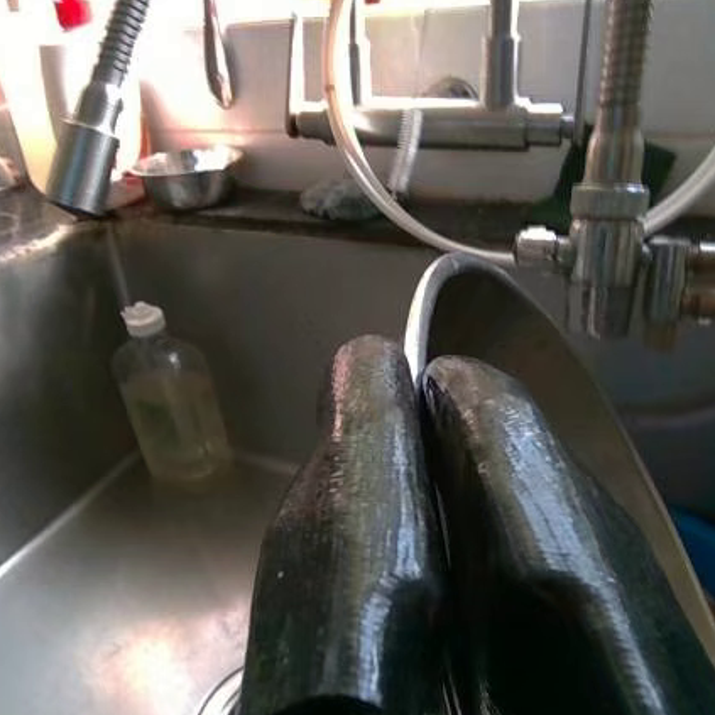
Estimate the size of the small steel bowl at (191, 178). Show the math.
True size ≈ 6.8 cm
Endpoints: (144, 185), (231, 174)
Size in the image = √((231 − 144)² + (185 − 174)²) = 88 px
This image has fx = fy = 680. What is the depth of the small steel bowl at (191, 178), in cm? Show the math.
Depth = focal length × true size ÷ size in the image = 680 × 6.8 ÷ 88 = 52.5 cm
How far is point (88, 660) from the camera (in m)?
0.44
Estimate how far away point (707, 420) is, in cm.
38.9
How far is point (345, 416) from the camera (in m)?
0.07
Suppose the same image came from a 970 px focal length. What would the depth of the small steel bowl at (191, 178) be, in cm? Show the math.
Depth = focal length × true size ÷ size in the image = 970 × 6.8 ÷ 88 = 75.0 cm
